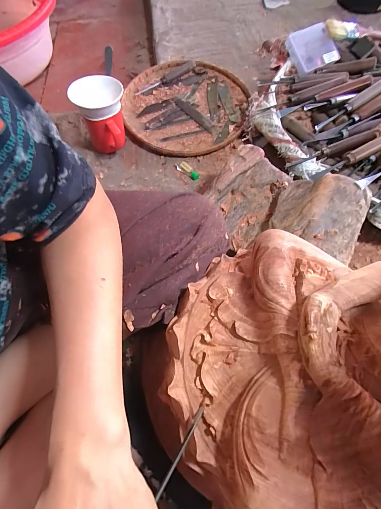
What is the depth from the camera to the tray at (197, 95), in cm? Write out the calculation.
Edge pixels: (121, 107), (247, 107)
True span parallel to the image plane ≈ 29.2 cm
Apparent span = 247 − 121 = 126 px
Focal length ≈ 270 px
Distance from the camera = focal length × true span ÷ apparent span = 270 × 29.2 ÷ 126 = 62.6 cm
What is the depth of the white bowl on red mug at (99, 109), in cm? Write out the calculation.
Edge pixels: (83, 77), (121, 149)
True span parallel to the image plane ≈ 16.4 cm
Apparent span = √((121 − 83)² + (149 − 77)²) = 81 px
Distance from the camera = focal length × true span ÷ apparent span = 270 × 16.4 ÷ 81 = 54.7 cm
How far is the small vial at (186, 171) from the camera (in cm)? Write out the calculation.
Edge pixels: (178, 164), (199, 178)
True span parallel to the image plane ≈ 5.0 cm
Apparent span = √((199 − 178)² + (178 − 164)²) = 25 px
Distance from the camera = focal length × true span ÷ apparent span = 270 × 5.0 ÷ 25 = 54.0 cm
